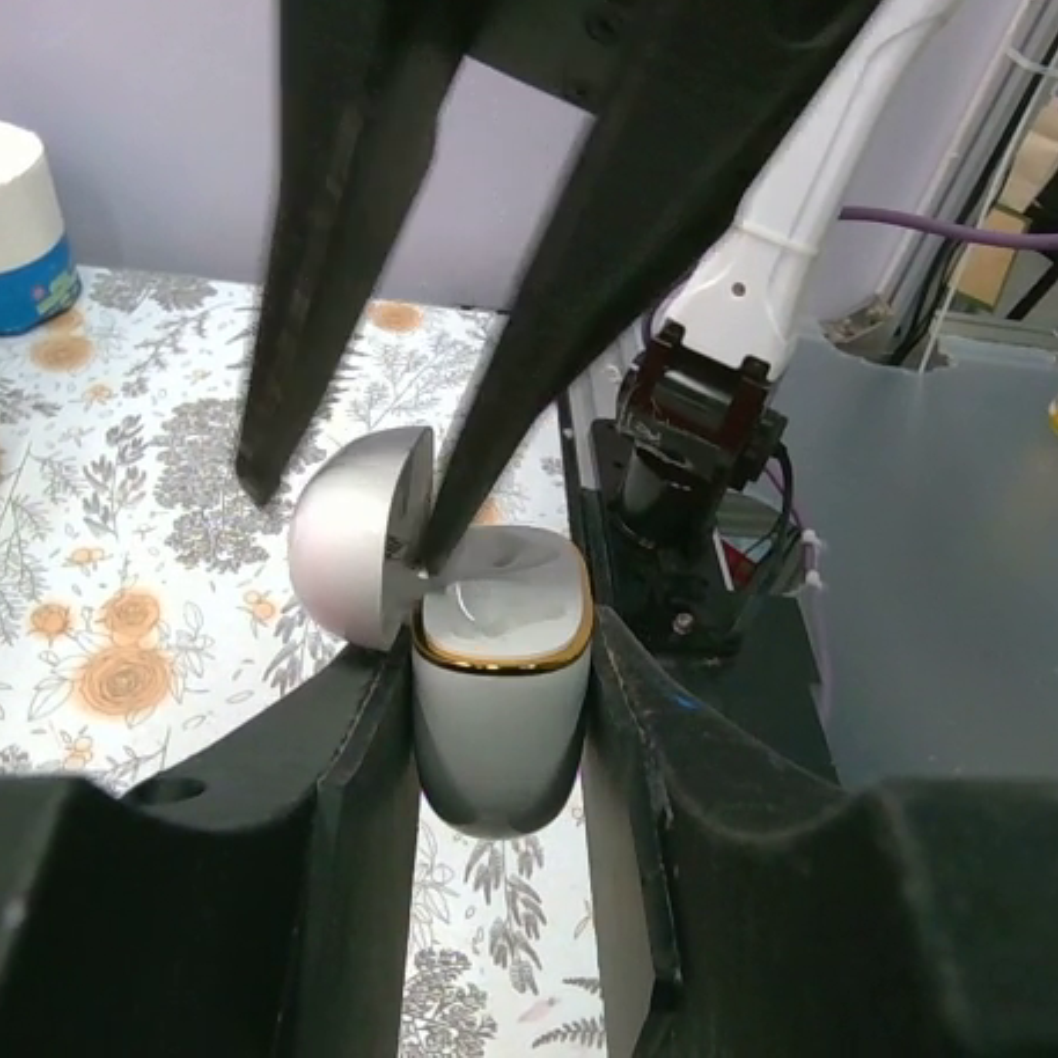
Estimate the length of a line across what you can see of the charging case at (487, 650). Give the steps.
Actual size ≈ 5.0 cm
Endpoints: (353, 442), (572, 782)
Apparent size = √((572 - 353)² + (782 - 442)²) = 404 px
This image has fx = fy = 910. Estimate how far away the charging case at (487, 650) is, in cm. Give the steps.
Depth = focal length × actual size / apparent size = 910 × 5.0 / 404 = 11.3 cm
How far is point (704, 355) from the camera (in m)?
0.456
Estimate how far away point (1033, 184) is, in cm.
93.6
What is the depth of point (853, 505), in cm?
63.8
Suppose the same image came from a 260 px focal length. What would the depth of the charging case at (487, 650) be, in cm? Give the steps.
Depth = focal length × actual size / apparent size = 260 × 5.0 / 404 = 3.2 cm
